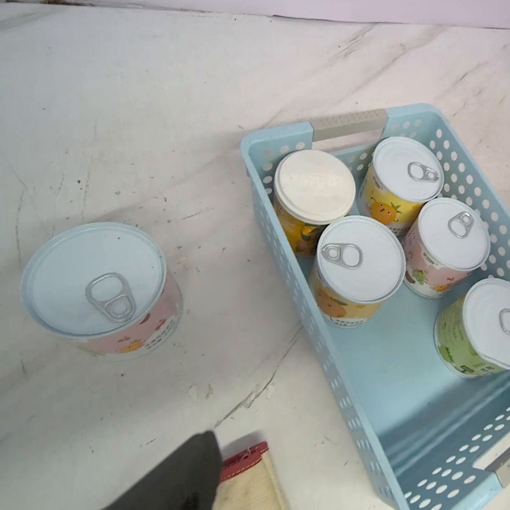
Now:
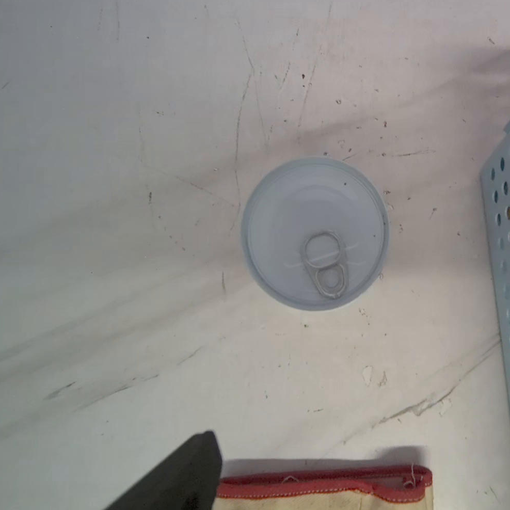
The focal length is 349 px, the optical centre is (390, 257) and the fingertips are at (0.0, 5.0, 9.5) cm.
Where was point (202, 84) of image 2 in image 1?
out of view
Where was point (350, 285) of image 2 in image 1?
[138, 306]
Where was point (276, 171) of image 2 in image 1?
[48, 245]
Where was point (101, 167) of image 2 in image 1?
out of view
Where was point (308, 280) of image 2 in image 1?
[98, 314]
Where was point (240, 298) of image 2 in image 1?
[46, 374]
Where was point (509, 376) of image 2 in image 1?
[312, 344]
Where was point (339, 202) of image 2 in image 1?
[115, 251]
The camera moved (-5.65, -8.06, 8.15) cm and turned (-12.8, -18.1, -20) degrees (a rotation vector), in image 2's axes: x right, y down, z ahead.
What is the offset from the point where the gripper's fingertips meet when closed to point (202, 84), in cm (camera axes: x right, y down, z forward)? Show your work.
Same point in image 1: out of view, so can't triangulate
Depth by eye ≈ 24.1 cm
Right of the camera ≈ -13.0 cm
Down from the camera ≈ -11.2 cm
From the fingertips = (right, down, depth) - fingertips = (-13.0, -11.2, 24.1) - (0.0, 5.0, 9.5) = (-13.0, -16.2, 14.6) cm
Is that point where the fingertips would close? no
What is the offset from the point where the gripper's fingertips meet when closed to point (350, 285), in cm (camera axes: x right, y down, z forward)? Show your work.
Same point in image 1: (138, 306)
Lens distortion: small
Corrected for the turn = (138, 306) rotated by (12.8, 18.1, 20) degrees = (285, 167)
Shift in y = 167 - 285 = -118 px
Pixels from centre = 167 - 257 = -90 px
Depth = (focal length · move down - pixels from centre · move ahead) / shift = (349 · (-8.06) - (-90) · 8.15) / (-118) = (-2812.94 - (-733.5)) / (-118) = -2079.44 / (-118) = 17.6 cm
Right of the camera = (x - centre x) · depth / focal length = (350 - 390) · 17.6 / 349 = -2.0 cm
Down from the camera = (y - centre y) · depth / focal length = (285 - 257) · 17.6 / 349 = 1.4 cm
From the fingertips = (right, down, depth) - fingertips = (-2.0, 1.4, 17.6) - (0.0, 5.0, 9.5) = (-2.0, -3.6, 8.1) cm
Is that point where the fingertips would close? no
